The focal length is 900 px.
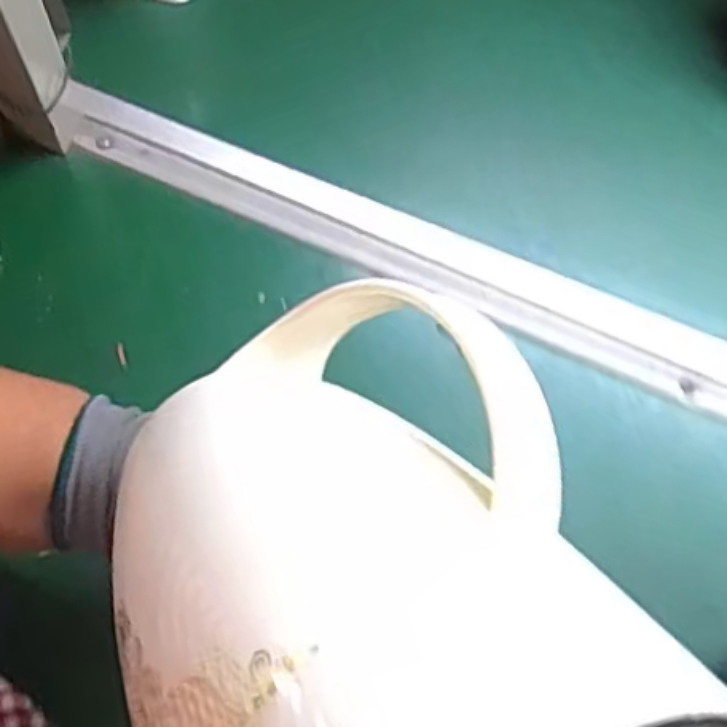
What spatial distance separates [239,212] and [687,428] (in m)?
0.28

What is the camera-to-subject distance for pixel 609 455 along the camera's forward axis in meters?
0.55

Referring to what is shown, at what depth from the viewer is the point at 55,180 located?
53.7cm

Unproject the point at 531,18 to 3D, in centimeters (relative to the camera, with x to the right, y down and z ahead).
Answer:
(11.4, -24.0, 61.9)

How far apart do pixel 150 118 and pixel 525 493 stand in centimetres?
37.2

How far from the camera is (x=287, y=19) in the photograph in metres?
0.60

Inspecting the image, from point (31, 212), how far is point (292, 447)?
296 millimetres

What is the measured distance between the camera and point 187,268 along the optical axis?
21.46 inches

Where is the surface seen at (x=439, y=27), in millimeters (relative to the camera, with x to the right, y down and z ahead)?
(52, -236, 617)

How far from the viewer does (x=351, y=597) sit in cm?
30.3

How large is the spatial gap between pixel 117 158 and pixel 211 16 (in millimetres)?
128

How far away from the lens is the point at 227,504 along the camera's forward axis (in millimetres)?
327

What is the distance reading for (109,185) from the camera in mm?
545

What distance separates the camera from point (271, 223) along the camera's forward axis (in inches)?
21.80

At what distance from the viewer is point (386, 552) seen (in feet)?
0.99

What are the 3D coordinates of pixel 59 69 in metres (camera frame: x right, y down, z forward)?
(-0.172, -0.168, 0.476)
